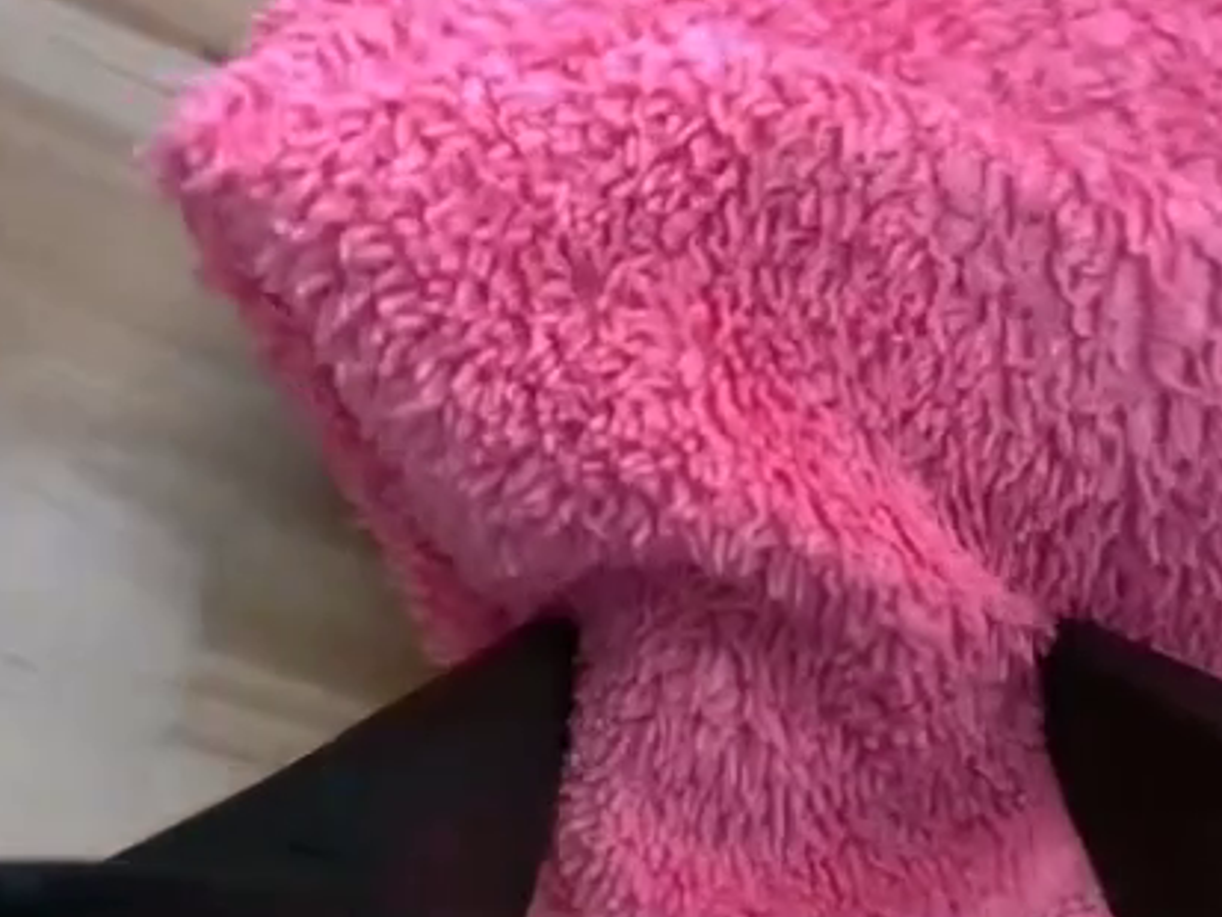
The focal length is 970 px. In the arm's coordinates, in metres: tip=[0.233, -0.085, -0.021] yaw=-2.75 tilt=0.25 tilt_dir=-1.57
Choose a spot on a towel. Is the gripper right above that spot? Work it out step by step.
Towel: at (791, 761)
Where the gripper would land: (812, 660)
Error right in the picture ≈ -0.005 m
Error up in the picture ≈ -0.005 m
Picture right, in the arm's axes = (cos(yaw), sin(yaw)) = (cos(-2.75), sin(-2.75)) = (-0.924, -0.382)
Picture up, in the arm's axes = (-sin(yaw), cos(yaw)) = (0.382, -0.924)
Move = error right × picture right + error up × picture up = -0.005 × (-0.924, -0.382) + (-0.005) × (0.382, -0.924) = (0.003, 0.007) m
Target = tip + move = (0.233, -0.085) + (0.003, 0.007) = (0.236, -0.078) m
Length of the move = √(0.003² + 0.007²) = 0.008 m
Lined up (within 0.02 m)? 0.008 < 0.02, so yes
